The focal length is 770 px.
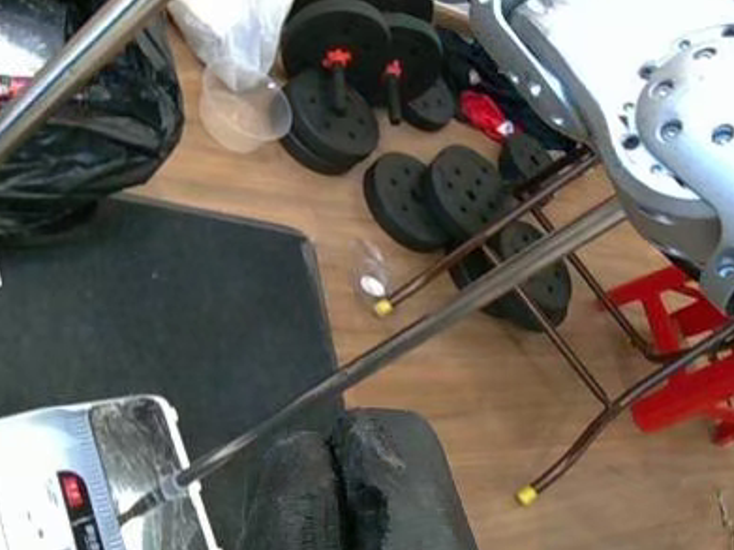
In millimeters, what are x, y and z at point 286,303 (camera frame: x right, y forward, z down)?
(-117, 1092, 40)

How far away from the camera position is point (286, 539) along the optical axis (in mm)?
71

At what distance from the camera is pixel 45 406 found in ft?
2.631

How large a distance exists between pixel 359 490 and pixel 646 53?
0.186m

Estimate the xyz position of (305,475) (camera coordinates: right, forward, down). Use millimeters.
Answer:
(-7, 83, 22)

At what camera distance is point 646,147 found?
0.719ft

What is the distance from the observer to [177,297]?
0.977 metres

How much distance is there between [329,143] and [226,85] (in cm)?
18.8

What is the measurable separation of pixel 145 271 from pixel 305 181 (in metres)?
0.369

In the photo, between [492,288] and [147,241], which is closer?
[492,288]

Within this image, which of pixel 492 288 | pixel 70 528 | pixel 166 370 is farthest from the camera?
pixel 166 370

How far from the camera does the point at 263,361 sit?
1019mm

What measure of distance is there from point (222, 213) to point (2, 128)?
71.9cm

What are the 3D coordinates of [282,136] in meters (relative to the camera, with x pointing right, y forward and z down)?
(-0.135, 1.219, -0.222)

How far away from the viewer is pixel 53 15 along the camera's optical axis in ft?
2.902

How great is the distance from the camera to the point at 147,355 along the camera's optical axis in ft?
2.986

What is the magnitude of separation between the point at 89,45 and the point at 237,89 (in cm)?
89.2

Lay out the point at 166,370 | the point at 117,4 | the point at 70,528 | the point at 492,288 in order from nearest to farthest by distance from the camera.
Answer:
the point at 117,4 → the point at 492,288 → the point at 70,528 → the point at 166,370

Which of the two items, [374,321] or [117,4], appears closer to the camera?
[117,4]

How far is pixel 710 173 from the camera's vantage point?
205 mm

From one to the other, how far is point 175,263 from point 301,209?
27.5cm

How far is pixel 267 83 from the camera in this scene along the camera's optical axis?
4.066 feet

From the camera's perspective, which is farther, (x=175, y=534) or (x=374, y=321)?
(x=374, y=321)
